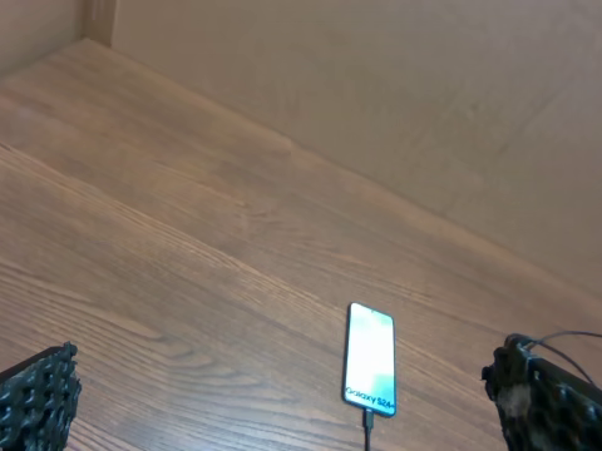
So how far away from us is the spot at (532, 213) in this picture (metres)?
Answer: Its depth is about 0.884 metres.
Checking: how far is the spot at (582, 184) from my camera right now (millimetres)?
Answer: It's roughly 825 millimetres from the lens.
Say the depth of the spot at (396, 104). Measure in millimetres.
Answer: I'd estimate 797 millimetres.
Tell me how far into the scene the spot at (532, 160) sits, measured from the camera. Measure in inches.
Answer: About 32.1 inches from the camera.
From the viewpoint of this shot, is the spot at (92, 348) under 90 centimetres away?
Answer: Yes.
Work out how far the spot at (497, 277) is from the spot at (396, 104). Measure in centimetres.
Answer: Best guess: 40.5 centimetres.
